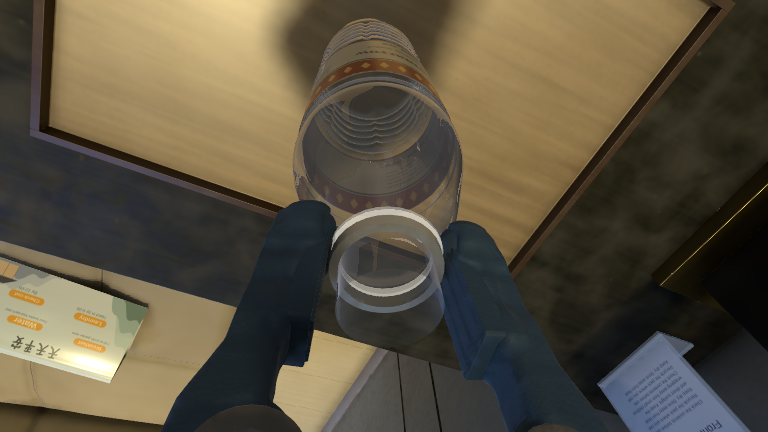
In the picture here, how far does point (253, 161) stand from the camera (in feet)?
1.064

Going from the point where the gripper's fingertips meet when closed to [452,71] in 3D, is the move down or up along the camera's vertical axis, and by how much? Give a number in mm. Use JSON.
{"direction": "up", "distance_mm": 109}

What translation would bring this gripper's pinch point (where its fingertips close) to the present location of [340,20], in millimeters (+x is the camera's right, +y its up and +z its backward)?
(-28, 135, -151)

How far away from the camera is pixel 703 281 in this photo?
40.0cm

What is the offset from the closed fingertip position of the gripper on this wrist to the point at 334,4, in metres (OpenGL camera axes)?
(-0.031, 0.143, -0.146)

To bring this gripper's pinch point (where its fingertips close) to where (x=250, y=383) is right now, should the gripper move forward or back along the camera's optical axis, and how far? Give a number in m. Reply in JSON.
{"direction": "back", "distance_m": 0.053}

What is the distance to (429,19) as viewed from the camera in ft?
0.907

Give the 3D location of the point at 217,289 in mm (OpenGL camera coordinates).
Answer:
(-158, -70, -400)

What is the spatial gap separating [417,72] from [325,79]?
3.8cm

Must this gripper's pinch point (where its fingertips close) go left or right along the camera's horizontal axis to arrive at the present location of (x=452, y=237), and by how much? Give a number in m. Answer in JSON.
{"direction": "right", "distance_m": 0.019}

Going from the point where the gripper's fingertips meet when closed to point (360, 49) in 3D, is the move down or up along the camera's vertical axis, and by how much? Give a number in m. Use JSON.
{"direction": "up", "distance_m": 0.084}

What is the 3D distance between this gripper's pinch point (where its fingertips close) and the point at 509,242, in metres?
0.281

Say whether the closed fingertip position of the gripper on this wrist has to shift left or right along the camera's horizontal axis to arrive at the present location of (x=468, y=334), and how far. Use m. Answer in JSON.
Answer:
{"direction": "right", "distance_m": 0.020}

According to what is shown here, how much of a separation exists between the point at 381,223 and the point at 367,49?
0.116 meters

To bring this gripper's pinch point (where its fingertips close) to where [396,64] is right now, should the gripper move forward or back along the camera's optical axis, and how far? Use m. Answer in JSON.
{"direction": "forward", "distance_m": 0.048}

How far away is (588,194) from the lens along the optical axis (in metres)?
0.363

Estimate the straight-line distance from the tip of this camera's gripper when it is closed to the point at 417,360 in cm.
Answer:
111.4

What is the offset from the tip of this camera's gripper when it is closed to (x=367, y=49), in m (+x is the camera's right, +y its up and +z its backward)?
(-0.007, 0.083, -0.067)

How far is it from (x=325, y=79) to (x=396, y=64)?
3.0 centimetres

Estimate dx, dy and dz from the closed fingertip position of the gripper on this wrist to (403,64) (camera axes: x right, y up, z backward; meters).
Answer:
(0.008, 0.071, -0.052)
